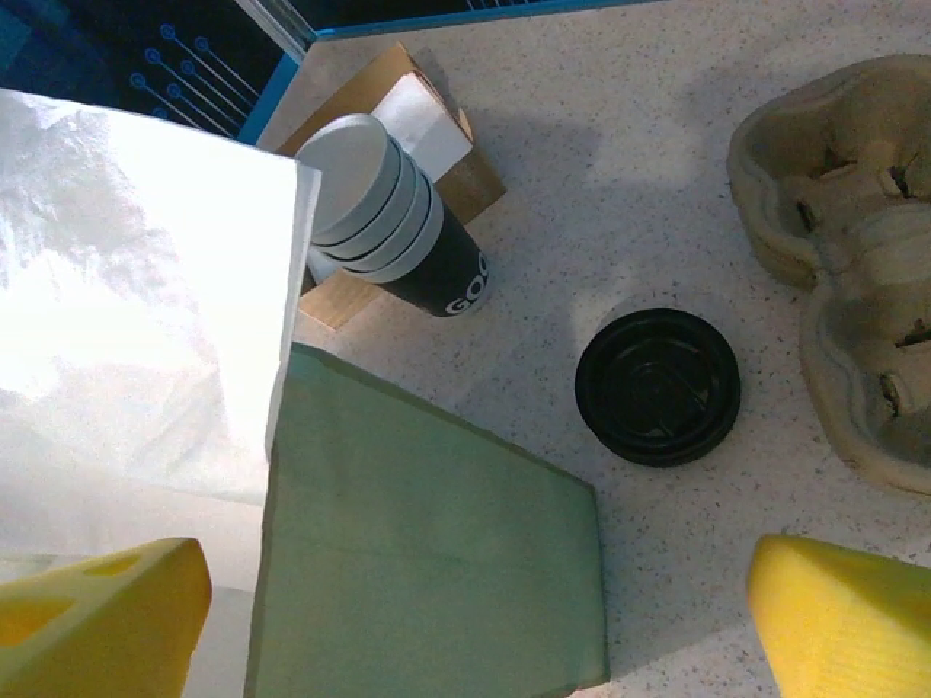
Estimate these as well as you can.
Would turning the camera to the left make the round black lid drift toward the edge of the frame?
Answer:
Yes.
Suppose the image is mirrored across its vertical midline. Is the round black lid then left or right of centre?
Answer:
Left.
